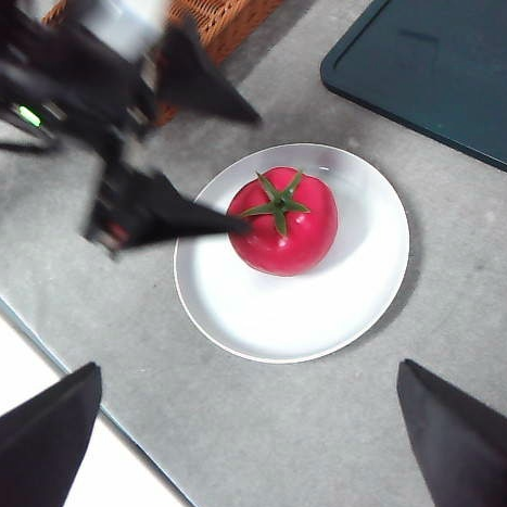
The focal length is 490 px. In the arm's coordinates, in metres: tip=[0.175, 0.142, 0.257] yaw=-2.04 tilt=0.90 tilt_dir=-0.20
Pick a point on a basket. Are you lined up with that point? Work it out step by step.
Basket: at (225, 22)
Spot straight below the gripper: (362, 464)
Gap right in the image ≈ -0.074 m
Gap up in the image ≈ 0.354 m
Image right, in the arm's axes = (cos(yaw), sin(yaw)) = (cos(-2.04), sin(-2.04)) = (-0.452, -0.892)
Image up, in the arm's axes = (-sin(yaw), cos(yaw)) = (0.892, -0.452)
Move = gap right * image right + gap up * image up = -0.074 * (-0.452, -0.892) + 0.354 * (0.892, -0.452) = (0.349, -0.094) m
Target = tip + move = (0.175, 0.142) + (0.349, -0.094) = (0.524, 0.048) m
Distance to move = sqrt(0.349^2 + (-0.094)^2) = 0.361 m
Lined up (within 0.02 m)? 0.361 >= 0.02, so no
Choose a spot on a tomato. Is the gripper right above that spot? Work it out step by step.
Tomato: at (288, 206)
Spot straight below the gripper: (362, 464)
Gap right in the image ≈ -0.026 m
Gap up in the image ≈ 0.157 m
Image right, in the arm's axes = (cos(yaw), sin(yaw)) = (cos(-2.04), sin(-2.04)) = (-0.452, -0.892)
Image up, in the arm's axes = (-sin(yaw), cos(yaw)) = (0.892, -0.452)
Move = gap right * image right + gap up * image up = -0.026 * (-0.452, -0.892) + 0.157 * (0.892, -0.452) = (0.152, -0.048) m
Target = tip + move = (0.175, 0.142) + (0.152, -0.048) = (0.327, 0.094) m
Distance to move = sqrt(0.152^2 + (-0.048)^2) = 0.159 m
Lined up (within 0.02 m)? 0.159 >= 0.02, so no
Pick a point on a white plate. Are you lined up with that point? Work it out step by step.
White plate: at (266, 317)
Spot straight below the gripper: (362, 464)
Gap right in the image ≈ -0.061 m
Gap up in the image ≈ 0.105 m
Image right, in the arm's axes = (cos(yaw), sin(yaw)) = (cos(-2.04), sin(-2.04)) = (-0.452, -0.892)
Image up, in the arm's axes = (-sin(yaw), cos(yaw)) = (0.892, -0.452)
Move = gap right * image right + gap up * image up = -0.061 * (-0.452, -0.892) + 0.105 * (0.892, -0.452) = (0.121, 0.007) m
Target = tip + move = (0.175, 0.142) + (0.121, 0.007) = (0.296, 0.149) m
Distance to move = sqrt(0.121^2 + 0.007^2) = 0.121 m
Lined up (within 0.02 m)? 0.121 >= 0.02, so no
